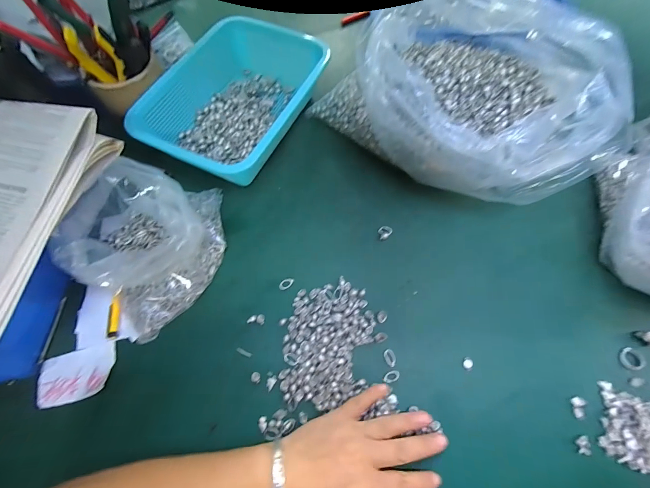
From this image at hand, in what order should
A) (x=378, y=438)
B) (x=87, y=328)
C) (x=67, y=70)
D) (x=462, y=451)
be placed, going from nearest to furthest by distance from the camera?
(x=378, y=438) → (x=462, y=451) → (x=87, y=328) → (x=67, y=70)

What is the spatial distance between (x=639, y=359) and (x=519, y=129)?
0.279 metres

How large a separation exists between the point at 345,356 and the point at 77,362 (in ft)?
0.990

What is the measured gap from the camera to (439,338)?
1.170 feet

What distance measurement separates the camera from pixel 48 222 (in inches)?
10.77

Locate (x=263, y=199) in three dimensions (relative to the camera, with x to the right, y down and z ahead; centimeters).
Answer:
(-8.6, -6.2, 40.8)

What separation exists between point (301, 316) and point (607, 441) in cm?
32.8

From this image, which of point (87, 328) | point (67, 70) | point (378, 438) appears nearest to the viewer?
point (378, 438)

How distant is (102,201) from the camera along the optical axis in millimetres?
330

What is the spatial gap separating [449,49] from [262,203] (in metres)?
0.324

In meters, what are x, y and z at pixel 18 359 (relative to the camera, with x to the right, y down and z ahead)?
(-0.341, 0.129, 0.320)

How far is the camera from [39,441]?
382mm

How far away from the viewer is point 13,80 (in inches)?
12.42

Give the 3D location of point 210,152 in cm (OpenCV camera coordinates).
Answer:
(-16.8, -13.2, 42.5)

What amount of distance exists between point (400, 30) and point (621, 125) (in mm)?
254

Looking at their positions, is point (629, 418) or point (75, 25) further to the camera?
point (75, 25)

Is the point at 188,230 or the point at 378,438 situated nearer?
the point at 378,438

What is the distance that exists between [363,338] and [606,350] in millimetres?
265

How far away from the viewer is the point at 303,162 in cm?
43.3

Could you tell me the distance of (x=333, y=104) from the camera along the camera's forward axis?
1.414 ft

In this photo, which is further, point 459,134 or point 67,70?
point 67,70

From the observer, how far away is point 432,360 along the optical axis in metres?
0.349

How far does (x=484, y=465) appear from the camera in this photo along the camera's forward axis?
29.2cm
